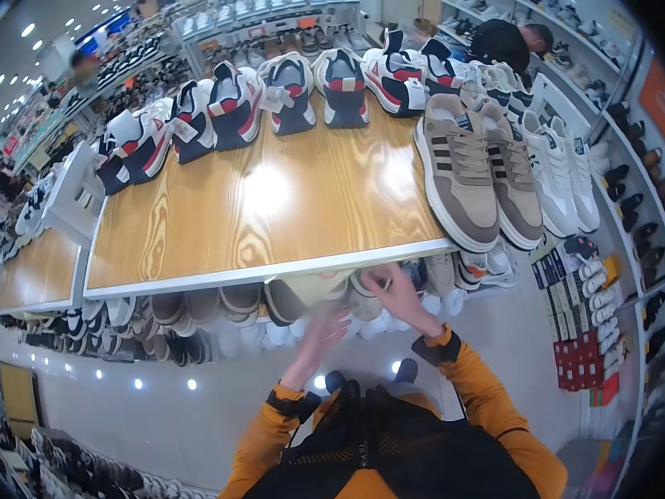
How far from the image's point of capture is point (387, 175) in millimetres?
413

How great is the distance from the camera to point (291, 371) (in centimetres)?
42.0

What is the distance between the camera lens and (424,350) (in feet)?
1.42

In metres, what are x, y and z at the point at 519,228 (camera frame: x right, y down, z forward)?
(0.298, -0.032, 0.324)

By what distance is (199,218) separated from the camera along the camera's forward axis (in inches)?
15.55

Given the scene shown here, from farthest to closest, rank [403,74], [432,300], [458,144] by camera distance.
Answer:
[432,300], [403,74], [458,144]

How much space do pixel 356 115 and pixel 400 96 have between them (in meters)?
0.10

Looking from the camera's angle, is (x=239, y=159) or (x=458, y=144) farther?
(x=239, y=159)

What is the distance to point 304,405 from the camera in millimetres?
427

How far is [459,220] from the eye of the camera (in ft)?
1.08

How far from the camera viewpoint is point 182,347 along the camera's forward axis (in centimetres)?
98.1

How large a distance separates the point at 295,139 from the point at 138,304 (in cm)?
68.8

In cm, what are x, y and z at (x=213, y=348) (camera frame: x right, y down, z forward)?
(-56.0, 47.7, 106.0)

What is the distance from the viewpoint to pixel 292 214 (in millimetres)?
392

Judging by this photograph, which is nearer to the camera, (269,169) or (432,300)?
(269,169)

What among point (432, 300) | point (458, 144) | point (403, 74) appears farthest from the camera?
point (432, 300)

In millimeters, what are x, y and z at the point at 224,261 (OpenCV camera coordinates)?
(-162, 18, 364)

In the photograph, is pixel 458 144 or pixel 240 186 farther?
pixel 240 186

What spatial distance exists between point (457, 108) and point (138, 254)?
25.50 inches

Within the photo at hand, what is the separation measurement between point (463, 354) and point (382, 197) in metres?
0.30

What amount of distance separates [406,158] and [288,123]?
0.23 metres

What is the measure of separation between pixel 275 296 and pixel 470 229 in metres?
0.47

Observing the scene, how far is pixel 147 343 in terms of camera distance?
3.205 feet
